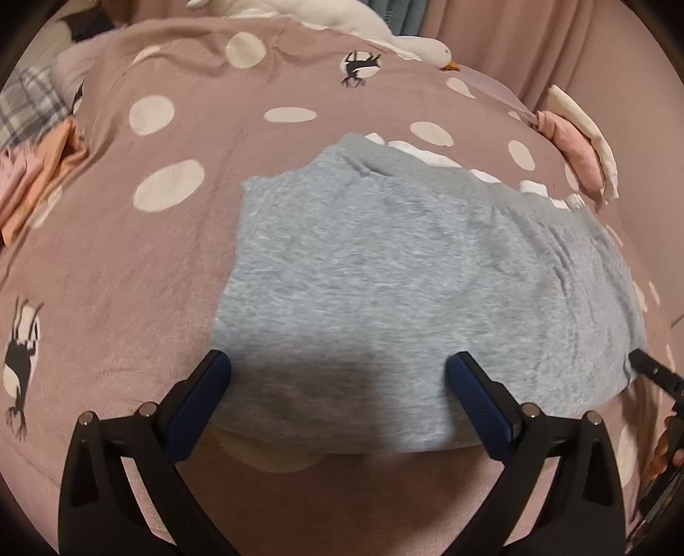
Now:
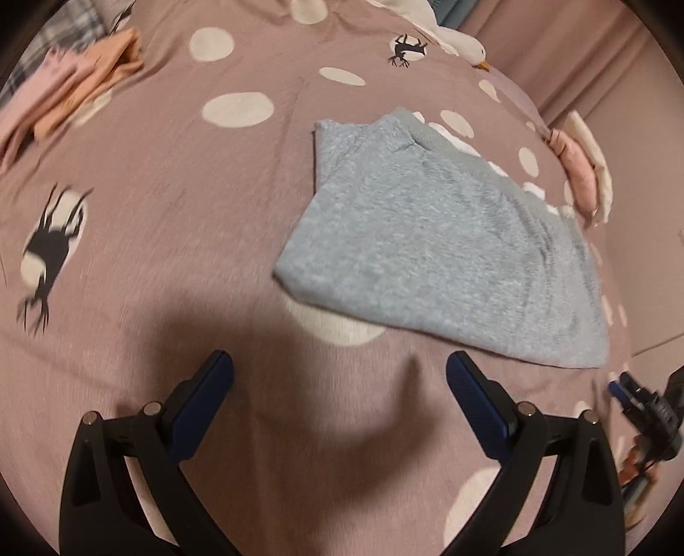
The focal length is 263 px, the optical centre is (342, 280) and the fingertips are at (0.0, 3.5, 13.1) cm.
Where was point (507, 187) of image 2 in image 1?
[499, 196]
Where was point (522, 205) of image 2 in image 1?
[523, 216]
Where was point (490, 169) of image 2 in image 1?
[475, 178]
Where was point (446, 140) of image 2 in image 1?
[413, 157]
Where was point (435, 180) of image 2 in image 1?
[402, 217]
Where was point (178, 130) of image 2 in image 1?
[110, 225]
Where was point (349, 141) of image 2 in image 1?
[276, 197]
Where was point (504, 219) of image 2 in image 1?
[501, 242]
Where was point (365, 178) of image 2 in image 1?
[301, 238]
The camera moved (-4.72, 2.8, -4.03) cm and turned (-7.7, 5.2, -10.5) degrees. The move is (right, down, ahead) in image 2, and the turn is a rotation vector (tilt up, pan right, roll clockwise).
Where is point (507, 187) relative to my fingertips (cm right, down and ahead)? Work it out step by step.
Match in image 1: (499, 196)
Lens distortion: too large to triangulate
Depth by eye ~ 23.4 cm
Right of the camera ~ 18.1 cm
Down from the camera ~ -10.1 cm
Offset = (right, down, depth) - fingertips = (18.1, -10.1, 23.4) - (0.0, 3.5, 13.1) = (18.1, -13.6, 10.3) cm
If I closed now, would that point be between the fingertips? no
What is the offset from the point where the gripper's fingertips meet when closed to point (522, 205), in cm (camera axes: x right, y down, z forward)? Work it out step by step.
Match in image 1: (523, 216)
Lens distortion: too large to triangulate
Depth by eye ~ 21.9 cm
Right of the camera ~ 18.7 cm
Down from the camera ~ -7.7 cm
Offset = (right, down, depth) - fingertips = (18.7, -7.7, 21.9) - (0.0, 3.5, 13.1) = (18.7, -11.2, 8.8) cm
If I closed now, would that point be between the fingertips? no
